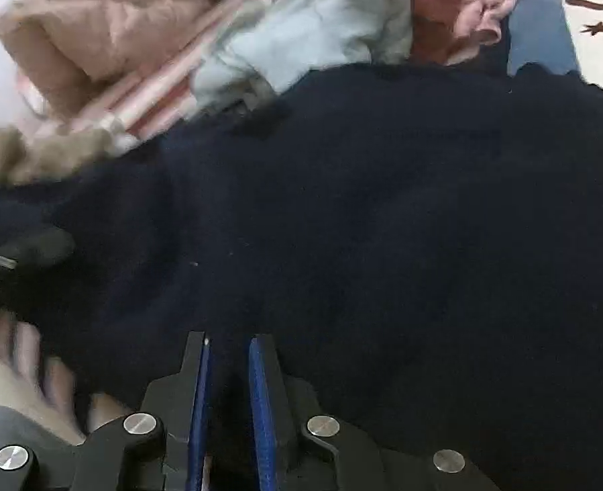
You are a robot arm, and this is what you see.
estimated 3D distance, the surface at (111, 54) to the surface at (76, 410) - 66.6 centimeters
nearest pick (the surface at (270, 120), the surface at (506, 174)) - The surface at (506, 174)
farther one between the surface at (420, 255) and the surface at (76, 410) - The surface at (76, 410)
